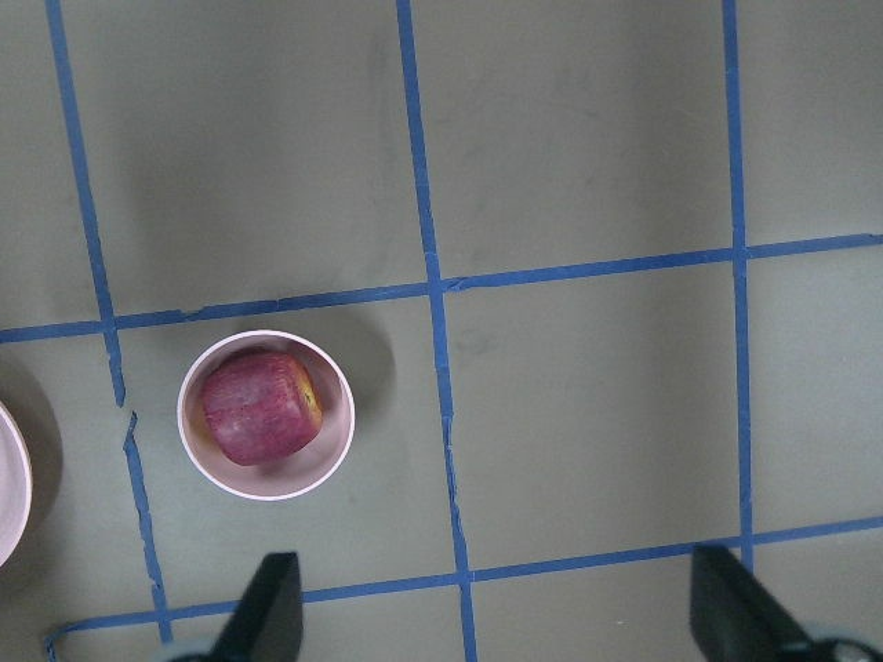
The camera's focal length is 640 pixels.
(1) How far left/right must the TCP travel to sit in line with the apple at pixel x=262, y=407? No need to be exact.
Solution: 14 cm to the left.
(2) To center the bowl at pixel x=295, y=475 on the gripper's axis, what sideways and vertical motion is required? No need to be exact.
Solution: 12 cm to the left, then 7 cm down.
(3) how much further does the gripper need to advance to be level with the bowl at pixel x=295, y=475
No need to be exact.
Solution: 29 cm.
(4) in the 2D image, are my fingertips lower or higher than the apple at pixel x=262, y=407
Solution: Lower.
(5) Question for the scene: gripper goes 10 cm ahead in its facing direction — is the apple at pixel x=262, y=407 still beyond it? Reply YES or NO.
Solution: YES.
